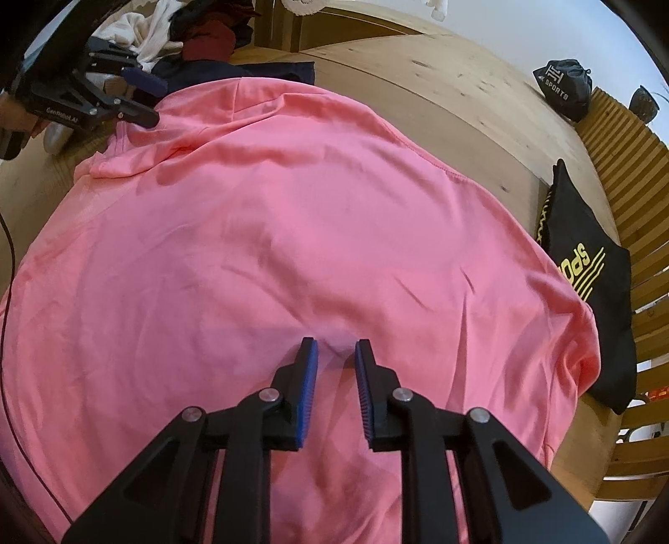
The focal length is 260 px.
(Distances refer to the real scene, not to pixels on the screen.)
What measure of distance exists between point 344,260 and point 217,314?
7.7 centimetres

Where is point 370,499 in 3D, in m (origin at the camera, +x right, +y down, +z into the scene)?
(0.018, 0.116, 0.097)

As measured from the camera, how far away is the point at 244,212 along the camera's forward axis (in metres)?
0.148

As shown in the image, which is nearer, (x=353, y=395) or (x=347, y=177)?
(x=353, y=395)

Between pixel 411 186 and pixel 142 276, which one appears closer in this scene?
pixel 142 276

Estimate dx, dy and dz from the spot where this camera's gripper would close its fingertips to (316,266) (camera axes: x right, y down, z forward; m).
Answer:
(-0.012, -0.043, 0.011)

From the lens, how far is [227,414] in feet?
0.231

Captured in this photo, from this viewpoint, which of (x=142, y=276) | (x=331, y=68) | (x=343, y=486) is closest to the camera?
(x=343, y=486)

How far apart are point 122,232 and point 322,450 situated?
0.191 meters

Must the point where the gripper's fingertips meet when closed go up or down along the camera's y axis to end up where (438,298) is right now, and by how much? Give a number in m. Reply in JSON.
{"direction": "up", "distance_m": 0.025}

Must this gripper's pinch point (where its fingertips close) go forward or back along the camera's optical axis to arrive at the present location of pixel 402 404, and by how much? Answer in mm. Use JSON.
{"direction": "back", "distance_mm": 57}

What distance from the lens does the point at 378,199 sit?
0.547ft

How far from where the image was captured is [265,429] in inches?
2.56

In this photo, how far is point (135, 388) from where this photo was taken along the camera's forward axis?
0.104 metres

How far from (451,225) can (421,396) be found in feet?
0.432

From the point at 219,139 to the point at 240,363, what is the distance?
158mm

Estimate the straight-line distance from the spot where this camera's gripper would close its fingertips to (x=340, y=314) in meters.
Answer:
0.019

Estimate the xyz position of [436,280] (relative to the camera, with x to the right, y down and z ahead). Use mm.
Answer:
(60, 1, 148)

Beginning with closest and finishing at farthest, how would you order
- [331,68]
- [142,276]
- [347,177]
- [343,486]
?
[343,486]
[142,276]
[347,177]
[331,68]

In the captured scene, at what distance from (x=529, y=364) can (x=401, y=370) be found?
0.097m

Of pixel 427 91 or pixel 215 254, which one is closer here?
pixel 215 254

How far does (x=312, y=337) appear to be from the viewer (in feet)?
0.389

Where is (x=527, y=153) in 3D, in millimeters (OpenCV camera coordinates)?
(291, -191, 276)

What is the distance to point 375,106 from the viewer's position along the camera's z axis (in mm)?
237

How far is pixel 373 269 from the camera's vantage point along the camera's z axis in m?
0.146

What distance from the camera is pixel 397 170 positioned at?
177 millimetres

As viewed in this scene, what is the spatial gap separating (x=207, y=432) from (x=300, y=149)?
0.587 feet
